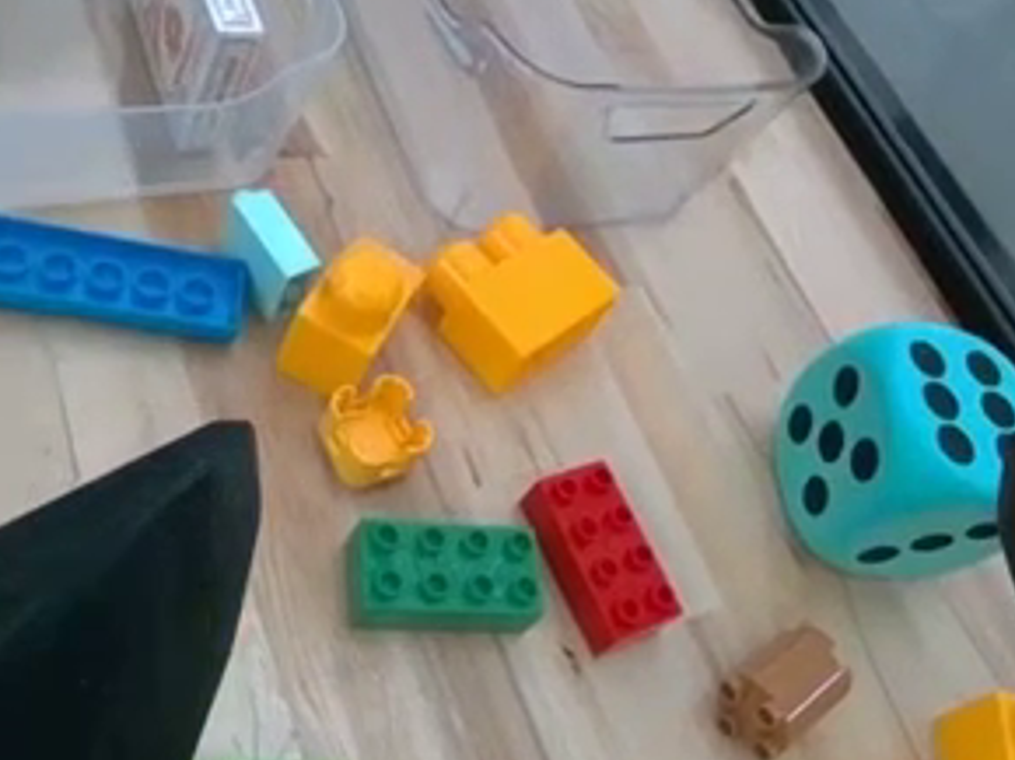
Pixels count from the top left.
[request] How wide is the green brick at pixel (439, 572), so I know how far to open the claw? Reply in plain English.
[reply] About 35 mm, judging by the image.
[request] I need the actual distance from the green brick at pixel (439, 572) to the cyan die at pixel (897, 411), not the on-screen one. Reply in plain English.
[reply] I'd say 186 mm.
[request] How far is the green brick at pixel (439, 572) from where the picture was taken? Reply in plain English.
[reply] 382 mm.
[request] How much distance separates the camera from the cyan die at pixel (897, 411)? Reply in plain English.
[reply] It's about 436 mm away.
